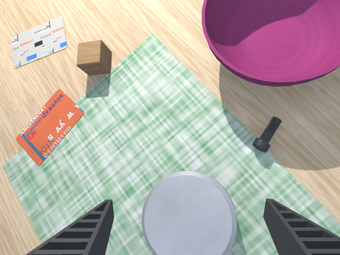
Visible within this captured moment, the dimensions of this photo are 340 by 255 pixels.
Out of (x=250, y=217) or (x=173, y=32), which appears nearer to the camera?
(x=250, y=217)

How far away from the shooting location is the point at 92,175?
28.4cm

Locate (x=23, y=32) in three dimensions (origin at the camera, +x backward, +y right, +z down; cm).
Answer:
(-36.0, -21.2, -13.8)

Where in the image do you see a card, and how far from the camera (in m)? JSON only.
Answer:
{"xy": [49, 126], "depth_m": 0.312}

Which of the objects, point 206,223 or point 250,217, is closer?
point 206,223

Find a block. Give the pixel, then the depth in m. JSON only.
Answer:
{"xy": [94, 58], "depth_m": 0.285}

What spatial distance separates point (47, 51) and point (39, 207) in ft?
0.674

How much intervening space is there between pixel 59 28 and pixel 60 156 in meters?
0.181

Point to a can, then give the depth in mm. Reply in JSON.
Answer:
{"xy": [189, 216], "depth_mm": 216}

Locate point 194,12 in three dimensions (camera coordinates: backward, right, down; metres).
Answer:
(-0.303, 0.029, -0.139)

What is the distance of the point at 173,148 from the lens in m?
0.269

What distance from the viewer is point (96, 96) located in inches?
12.08

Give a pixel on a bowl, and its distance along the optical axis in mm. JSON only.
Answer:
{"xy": [274, 39], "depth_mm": 267}

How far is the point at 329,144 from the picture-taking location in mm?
235

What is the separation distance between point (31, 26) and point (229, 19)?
0.923ft

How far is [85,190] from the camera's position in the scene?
0.282 metres

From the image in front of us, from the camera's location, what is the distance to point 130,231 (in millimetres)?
259

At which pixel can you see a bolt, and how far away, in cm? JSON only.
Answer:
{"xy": [266, 135], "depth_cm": 23.8}

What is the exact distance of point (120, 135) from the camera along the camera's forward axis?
0.942ft

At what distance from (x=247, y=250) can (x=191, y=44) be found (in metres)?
0.225

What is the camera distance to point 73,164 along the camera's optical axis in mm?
293
